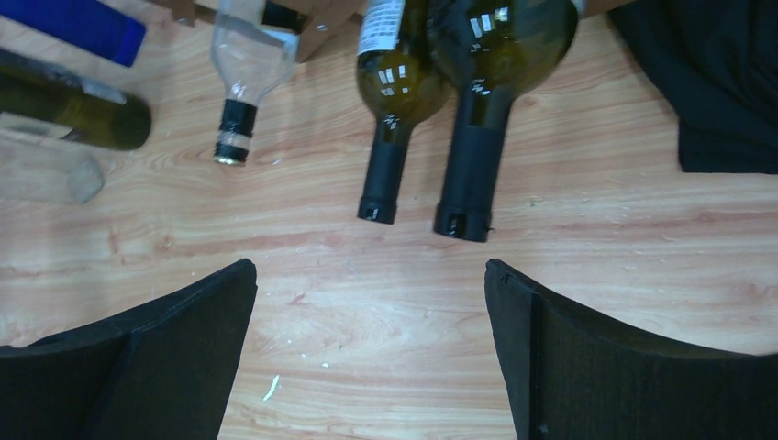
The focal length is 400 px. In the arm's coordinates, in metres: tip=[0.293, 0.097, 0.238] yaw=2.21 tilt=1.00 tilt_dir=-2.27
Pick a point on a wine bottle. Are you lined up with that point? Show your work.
Wine bottle: pixel (58, 104)
Going straight down, the gripper lands at: (463, 261)
Gap right in the image ≈ -0.381 m
Gap up in the image ≈ 0.156 m
Image right, in the arm's axes = (cos(yaw), sin(yaw)) = (cos(2.21), sin(2.21)) = (-0.597, 0.803)
Image up, in the arm's axes = (-sin(yaw), cos(yaw)) = (-0.803, -0.597)
Move = gap right × image right + gap up × image up = -0.381 × (-0.597, 0.803) + 0.156 × (-0.803, -0.597) = (0.102, -0.399) m
Target = tip + move = (0.293, 0.097) + (0.102, -0.399) = (0.395, -0.302) m
Distance to move = √(0.102² + (-0.399)²) = 0.412 m
Lined up (within 0.02 m)? 0.412 ≥ 0.02, so no
